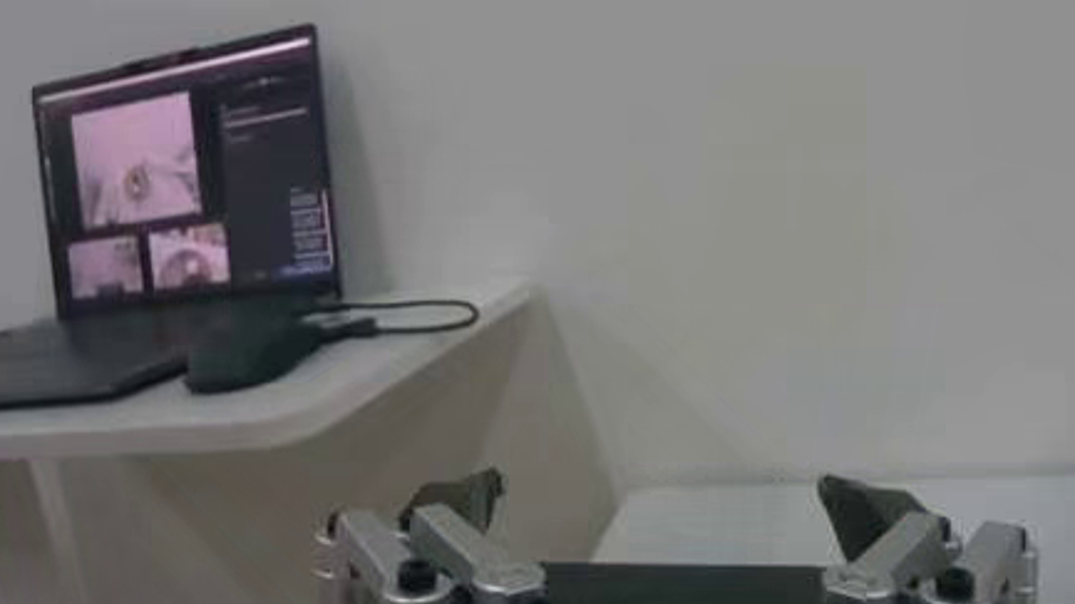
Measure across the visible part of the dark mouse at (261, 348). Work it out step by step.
True size ~ 9.3 cm
Endpoints: (186, 368), (323, 333)
Size in the image = sqrt((323 - 186)**2 + (368 - 333)**2) = 141 px
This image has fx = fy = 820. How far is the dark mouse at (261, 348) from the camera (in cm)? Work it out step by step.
Depth = focal length * true size / size in the image = 820 * 9.3 / 141 = 54.1 cm
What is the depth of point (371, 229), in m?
0.798
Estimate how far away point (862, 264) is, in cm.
67.1
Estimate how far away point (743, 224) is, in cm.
69.3
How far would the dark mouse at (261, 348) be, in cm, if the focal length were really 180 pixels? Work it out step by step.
Depth = focal length * true size / size in the image = 180 * 9.3 / 141 = 11.9 cm
